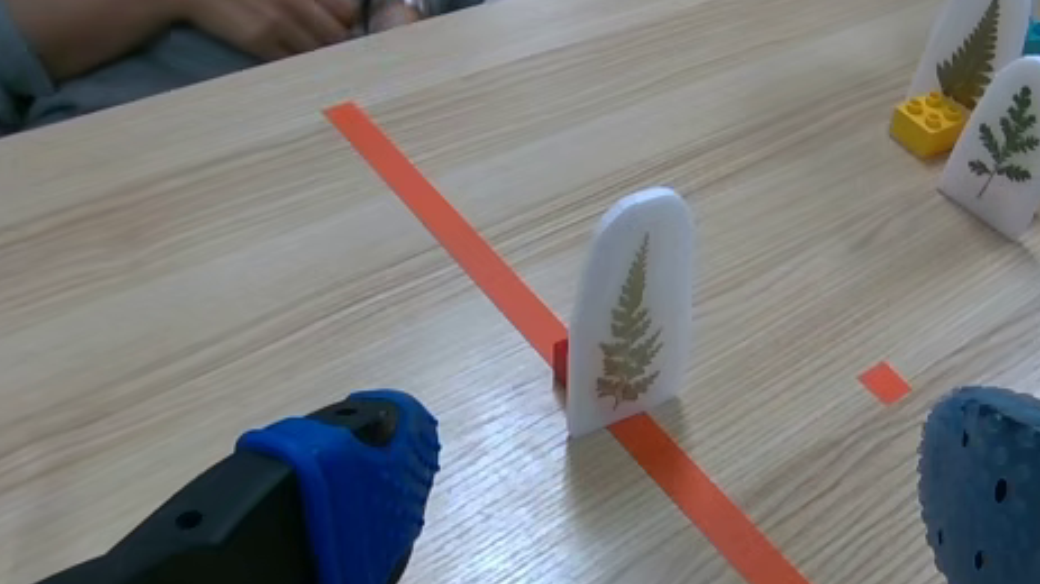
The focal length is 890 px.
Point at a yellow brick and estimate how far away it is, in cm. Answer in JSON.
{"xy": [928, 122], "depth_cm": 52.8}
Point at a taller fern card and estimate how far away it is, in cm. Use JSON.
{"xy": [630, 335], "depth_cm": 34.4}
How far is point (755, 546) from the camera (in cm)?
35.4
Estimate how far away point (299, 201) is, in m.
0.465
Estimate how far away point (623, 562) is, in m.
0.345
